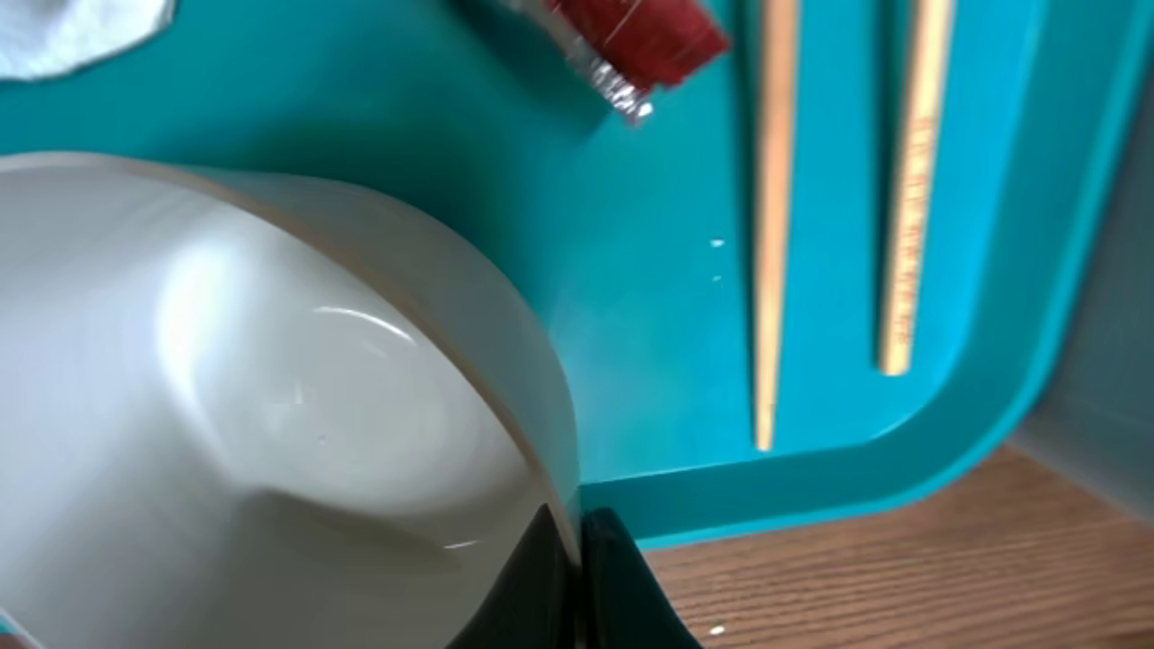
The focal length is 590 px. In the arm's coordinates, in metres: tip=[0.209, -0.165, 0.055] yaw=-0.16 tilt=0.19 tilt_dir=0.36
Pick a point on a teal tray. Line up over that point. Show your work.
Teal tray: pixel (406, 98)
Where the gripper would land: (536, 368)
Gap right in the image: about -0.027 m
Gap up in the image: about 0.067 m
Image right, in the arm's axes = (cos(yaw), sin(yaw)) = (cos(-0.16), sin(-0.16)) = (0.987, -0.159)
Image up, in the arm's axes = (-sin(yaw), cos(yaw)) = (0.159, 0.987)
Move = gap right * image right + gap up * image up = -0.027 * (0.987, -0.159) + 0.067 * (0.159, 0.987) = (-0.016, 0.070) m
New position = tip + move = (0.209, -0.165) + (-0.016, 0.070) = (0.193, -0.095) m
Distance to move = sqrt((-0.016)^2 + 0.070^2) = 0.072 m
Lined up before the move (within 0.02 m)? 0.072 >= 0.02, so no
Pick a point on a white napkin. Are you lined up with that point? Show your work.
White napkin: pixel (62, 35)
Where the gripper would land: (536, 368)
Gap right in the image: about -0.085 m
Gap up in the image: about 0.076 m
Image right, in the arm's axes = (cos(yaw), sin(yaw)) = (cos(-0.16), sin(-0.16)) = (0.987, -0.159)
Image up, in the arm's axes = (-sin(yaw), cos(yaw)) = (0.159, 0.987)
Move = gap right * image right + gap up * image up = -0.085 * (0.987, -0.159) + 0.076 * (0.159, 0.987) = (-0.072, 0.089) m
New position = tip + move = (0.209, -0.165) + (-0.072, 0.089) = (0.137, -0.076) m
Distance to move = sqrt((-0.072)^2 + 0.089^2) = 0.114 m
Lined up (within 0.02 m)? 0.114 >= 0.02, so no
